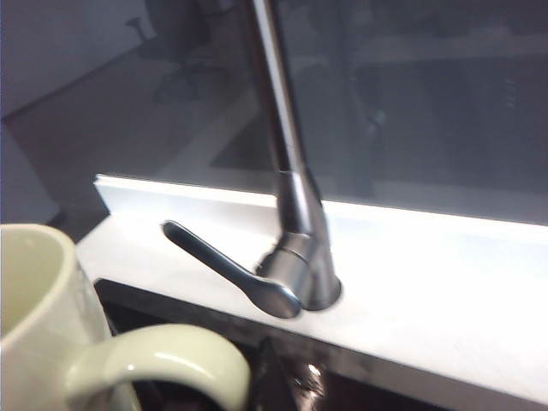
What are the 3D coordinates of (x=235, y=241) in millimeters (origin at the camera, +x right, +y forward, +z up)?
(-51, 460, -44)

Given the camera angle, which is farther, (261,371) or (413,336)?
(413,336)

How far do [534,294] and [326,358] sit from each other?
0.605 feet

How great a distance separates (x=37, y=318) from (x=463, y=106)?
0.969 ft

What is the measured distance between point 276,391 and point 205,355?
0.055 feet

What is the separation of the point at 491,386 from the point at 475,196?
0.479 feet

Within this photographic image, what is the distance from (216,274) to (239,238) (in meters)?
0.053

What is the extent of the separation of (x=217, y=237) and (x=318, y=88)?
22.9cm

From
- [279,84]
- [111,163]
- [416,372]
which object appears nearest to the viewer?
[279,84]

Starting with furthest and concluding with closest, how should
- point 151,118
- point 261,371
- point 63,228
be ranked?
point 63,228, point 151,118, point 261,371

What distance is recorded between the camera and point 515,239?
1.041ft

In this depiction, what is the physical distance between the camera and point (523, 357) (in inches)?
11.40

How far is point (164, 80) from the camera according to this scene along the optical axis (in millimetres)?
385

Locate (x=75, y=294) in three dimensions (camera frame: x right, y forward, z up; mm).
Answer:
(-45, 87, -20)

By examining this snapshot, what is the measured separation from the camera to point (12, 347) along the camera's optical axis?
0.070 metres

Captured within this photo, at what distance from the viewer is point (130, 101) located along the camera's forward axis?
420mm

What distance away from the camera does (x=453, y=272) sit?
360mm

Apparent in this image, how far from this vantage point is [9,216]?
69.9 cm

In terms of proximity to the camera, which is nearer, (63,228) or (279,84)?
(279,84)

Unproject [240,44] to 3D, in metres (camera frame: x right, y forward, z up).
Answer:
(-0.033, 0.329, 0.135)

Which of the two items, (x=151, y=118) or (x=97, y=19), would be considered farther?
(x=151, y=118)

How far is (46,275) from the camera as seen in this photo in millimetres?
105

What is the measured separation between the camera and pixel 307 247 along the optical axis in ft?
1.016
